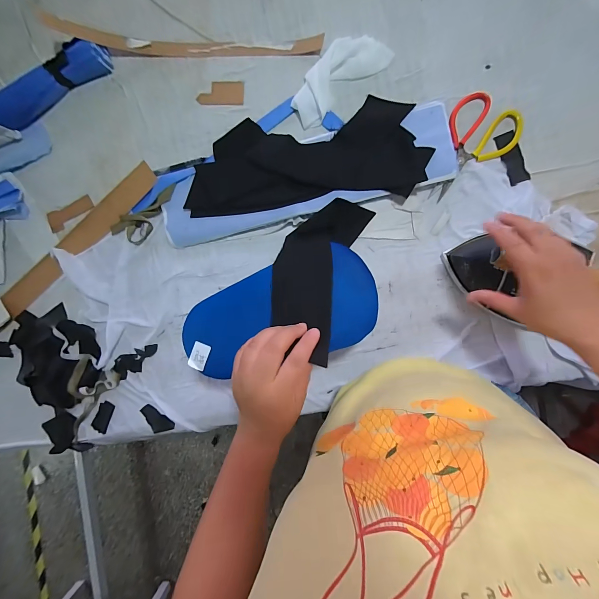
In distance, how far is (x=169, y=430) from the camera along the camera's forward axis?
0.538 meters

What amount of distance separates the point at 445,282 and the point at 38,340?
760 millimetres

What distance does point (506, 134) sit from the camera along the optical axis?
455mm

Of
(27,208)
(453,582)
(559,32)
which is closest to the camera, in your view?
(453,582)

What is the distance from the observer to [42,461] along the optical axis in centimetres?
156.2

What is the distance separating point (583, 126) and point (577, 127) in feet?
0.056

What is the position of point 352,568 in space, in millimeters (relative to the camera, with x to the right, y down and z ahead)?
(34, 170, 179)

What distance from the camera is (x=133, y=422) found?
543mm

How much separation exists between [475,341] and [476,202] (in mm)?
225

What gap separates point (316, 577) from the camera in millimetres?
184

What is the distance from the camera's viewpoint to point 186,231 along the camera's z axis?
19.91 inches

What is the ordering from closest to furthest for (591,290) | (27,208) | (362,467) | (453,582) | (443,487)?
(453,582), (443,487), (362,467), (591,290), (27,208)

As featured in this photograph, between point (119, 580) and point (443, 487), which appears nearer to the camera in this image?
point (443, 487)

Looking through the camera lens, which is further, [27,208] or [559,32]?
[27,208]

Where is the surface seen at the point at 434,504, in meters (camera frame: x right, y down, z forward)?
(0.092, 0.139, 0.193)

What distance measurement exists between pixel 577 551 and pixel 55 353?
28.56 inches

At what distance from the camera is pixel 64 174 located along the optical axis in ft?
1.803

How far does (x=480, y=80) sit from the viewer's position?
46.1 cm

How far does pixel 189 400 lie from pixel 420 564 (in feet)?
1.504

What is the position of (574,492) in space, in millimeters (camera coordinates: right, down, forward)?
(160, 113, 166)

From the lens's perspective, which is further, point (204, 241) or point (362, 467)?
point (204, 241)

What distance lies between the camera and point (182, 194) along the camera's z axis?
1.643ft

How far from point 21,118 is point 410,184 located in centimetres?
72.5
